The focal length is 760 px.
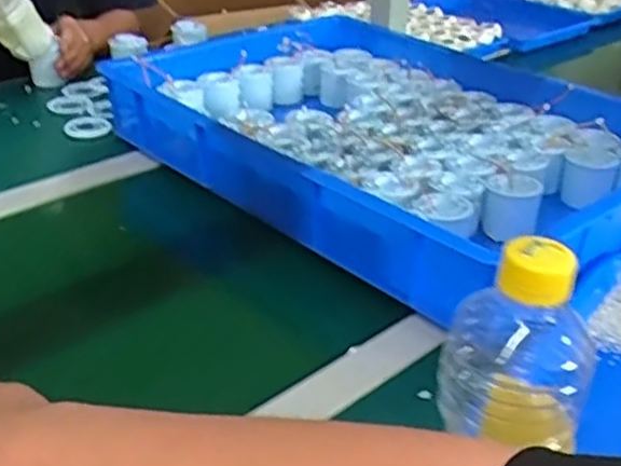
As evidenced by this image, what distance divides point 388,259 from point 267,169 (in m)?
0.16

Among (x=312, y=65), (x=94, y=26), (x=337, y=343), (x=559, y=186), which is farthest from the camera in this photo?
(x=94, y=26)

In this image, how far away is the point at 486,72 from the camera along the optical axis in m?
0.96

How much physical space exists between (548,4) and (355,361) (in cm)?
113.0

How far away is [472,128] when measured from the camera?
873 millimetres

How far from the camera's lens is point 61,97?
1.07 m

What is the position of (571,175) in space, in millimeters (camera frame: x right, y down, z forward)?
(277, -61, 802)

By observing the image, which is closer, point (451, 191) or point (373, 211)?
point (373, 211)

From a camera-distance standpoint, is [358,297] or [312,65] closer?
[358,297]

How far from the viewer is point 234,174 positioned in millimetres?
783

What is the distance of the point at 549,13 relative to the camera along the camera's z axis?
149.0cm

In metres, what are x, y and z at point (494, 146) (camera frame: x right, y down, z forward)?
(0.200, -0.094, 0.830)

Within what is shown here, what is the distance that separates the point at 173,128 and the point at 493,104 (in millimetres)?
391

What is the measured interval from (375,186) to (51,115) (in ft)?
1.65

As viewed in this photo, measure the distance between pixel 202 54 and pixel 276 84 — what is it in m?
0.12

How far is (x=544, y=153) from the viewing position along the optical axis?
0.80 meters

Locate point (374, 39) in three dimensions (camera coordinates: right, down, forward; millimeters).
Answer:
(90, -270, 1076)

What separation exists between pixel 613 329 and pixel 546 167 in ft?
0.68

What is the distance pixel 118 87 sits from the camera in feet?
2.98

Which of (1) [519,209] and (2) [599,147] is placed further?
(2) [599,147]

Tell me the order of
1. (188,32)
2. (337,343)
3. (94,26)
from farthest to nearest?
(94,26) → (188,32) → (337,343)

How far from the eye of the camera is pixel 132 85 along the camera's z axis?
0.87 metres

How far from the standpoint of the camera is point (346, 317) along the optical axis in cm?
70.2
